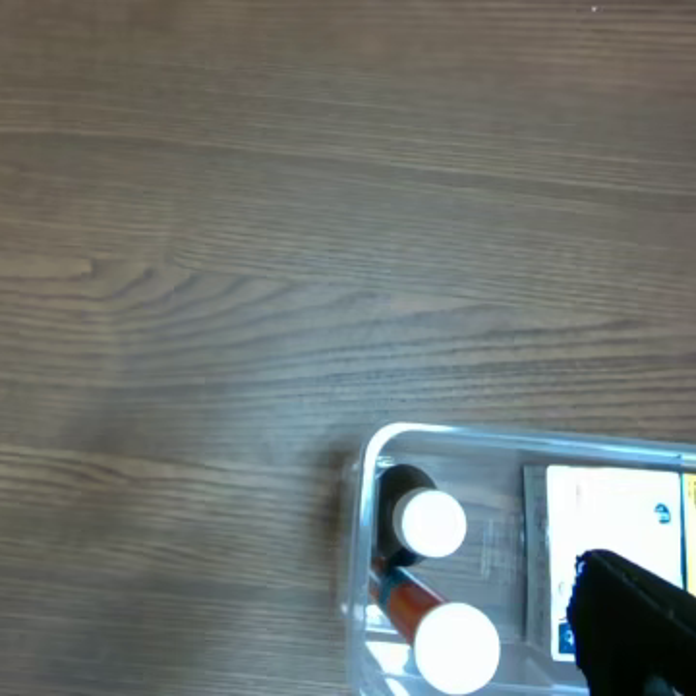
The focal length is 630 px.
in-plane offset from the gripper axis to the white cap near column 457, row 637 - right by 75 mm, then down by 139 mm
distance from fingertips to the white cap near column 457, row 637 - 188 mm
